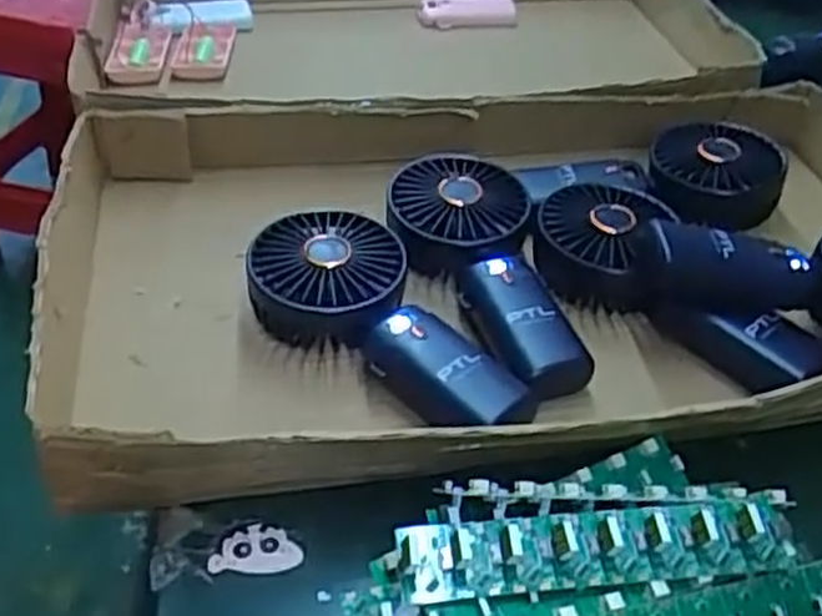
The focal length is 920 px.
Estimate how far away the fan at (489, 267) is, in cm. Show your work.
Endpoints: (428, 156), (562, 396)
Real size ~ 16.1 cm
Size in the image = sqrt((562 - 428)**2 + (396 - 156)**2) = 275 px
Depth = focal length * real size / size in the image = 920 * 16.1 / 275 = 53.9 cm
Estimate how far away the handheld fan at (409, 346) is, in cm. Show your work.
Endpoints: (250, 242), (538, 404)
Real size ~ 18.1 cm
Size in the image = sqrt((538 - 250)**2 + (404 - 242)**2) = 330 px
Depth = focal length * real size / size in the image = 920 * 18.1 / 330 = 50.5 cm
